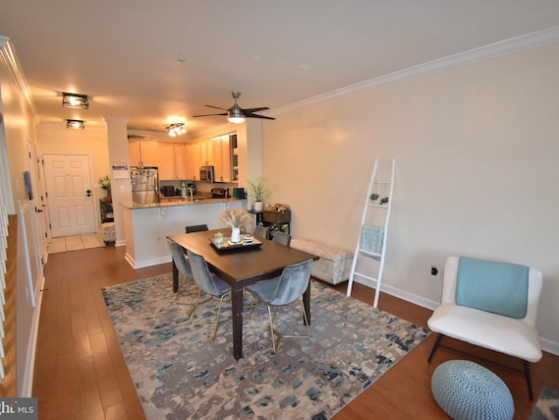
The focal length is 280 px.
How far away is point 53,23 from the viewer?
2097 mm

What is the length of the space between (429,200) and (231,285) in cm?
232

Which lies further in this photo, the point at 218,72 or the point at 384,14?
the point at 218,72

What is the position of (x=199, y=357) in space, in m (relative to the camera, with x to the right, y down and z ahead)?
(-0.67, 1.25, 2.35)

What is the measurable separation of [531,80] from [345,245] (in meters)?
2.64

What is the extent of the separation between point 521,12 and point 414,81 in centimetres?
115

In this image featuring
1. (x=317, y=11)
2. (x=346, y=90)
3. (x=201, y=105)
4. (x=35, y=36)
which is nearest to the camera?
(x=317, y=11)

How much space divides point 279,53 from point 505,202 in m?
2.52

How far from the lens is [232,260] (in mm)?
2635

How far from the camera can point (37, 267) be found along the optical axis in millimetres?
3643

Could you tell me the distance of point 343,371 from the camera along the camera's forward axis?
2.18 metres

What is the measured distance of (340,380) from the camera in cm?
209

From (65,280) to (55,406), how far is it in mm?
2624

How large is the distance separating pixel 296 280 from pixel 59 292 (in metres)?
3.25

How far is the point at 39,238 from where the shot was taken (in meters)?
4.30

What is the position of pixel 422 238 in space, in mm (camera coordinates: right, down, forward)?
(1648, 327, 3139)

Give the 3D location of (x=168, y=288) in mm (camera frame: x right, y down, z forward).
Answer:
(-1474, 1046, 3695)

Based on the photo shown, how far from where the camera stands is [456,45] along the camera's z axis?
243cm

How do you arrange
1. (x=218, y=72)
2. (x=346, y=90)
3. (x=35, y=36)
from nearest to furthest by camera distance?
(x=35, y=36) → (x=218, y=72) → (x=346, y=90)

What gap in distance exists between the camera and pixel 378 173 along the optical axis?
11.5ft

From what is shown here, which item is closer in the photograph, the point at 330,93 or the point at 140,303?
the point at 140,303

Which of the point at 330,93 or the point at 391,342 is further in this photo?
the point at 330,93

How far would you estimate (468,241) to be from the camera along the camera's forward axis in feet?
9.10
